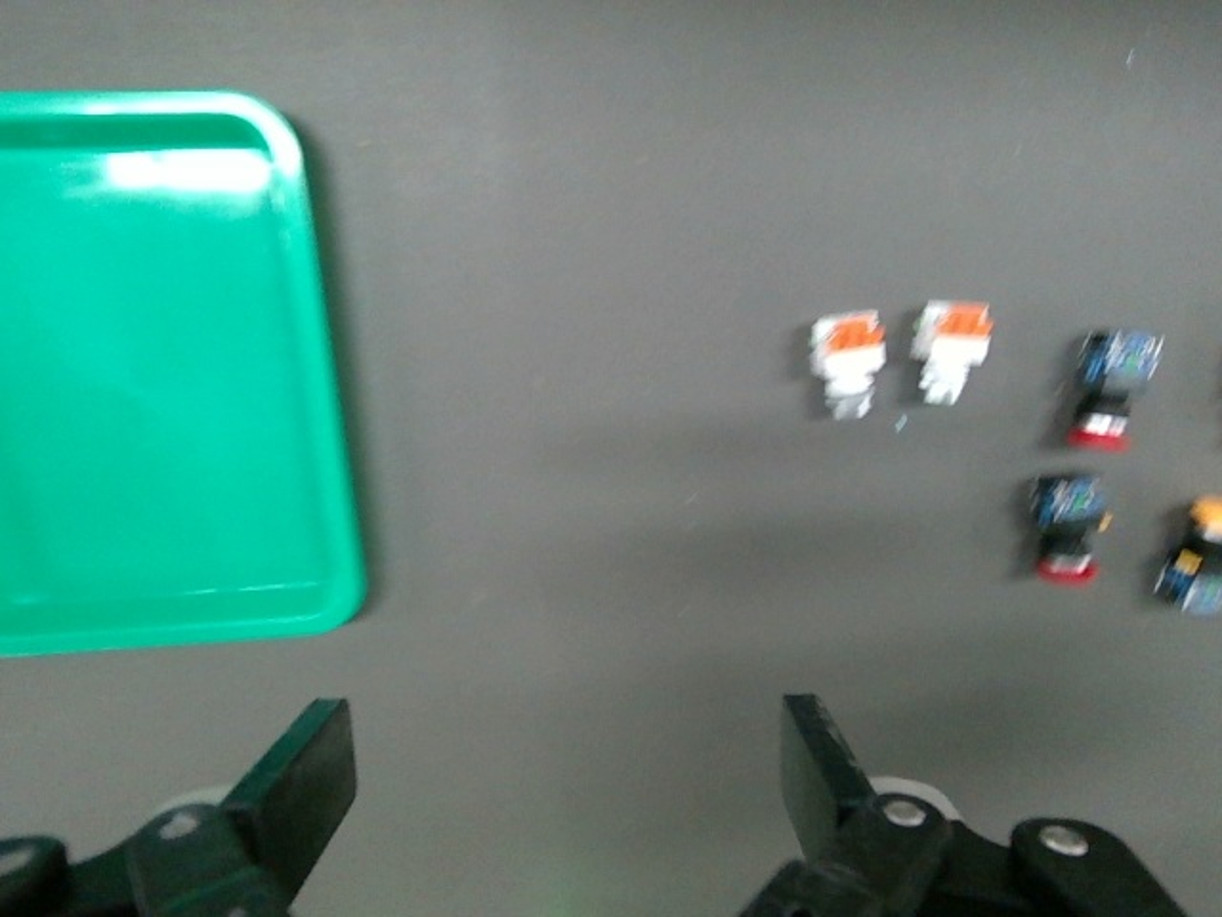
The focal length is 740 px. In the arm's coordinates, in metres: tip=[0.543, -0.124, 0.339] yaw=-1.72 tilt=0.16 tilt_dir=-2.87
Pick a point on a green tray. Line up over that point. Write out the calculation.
Green tray: pixel (176, 488)
Going straight down, the gripper lands at: (566, 440)
Gap right in the image ≈ -0.259 m
Gap up in the image ≈ -0.023 m
Image right, in the arm's axes = (cos(yaw), sin(yaw)) = (cos(-1.72), sin(-1.72)) = (-0.149, -0.989)
Image up, in the arm's axes = (-sin(yaw), cos(yaw)) = (0.989, -0.149)
Move = gap right × image right + gap up × image up = -0.259 × (-0.149, -0.989) + (-0.023) × (0.989, -0.149) = (0.016, 0.260) m
New position = tip + move = (0.543, -0.124) + (0.016, 0.260) = (0.559, 0.136) m
Length of the move = √(0.016² + 0.260²) = 0.260 m
Lined up to begin with (within 0.02 m)? 0.260 ≥ 0.02, so no
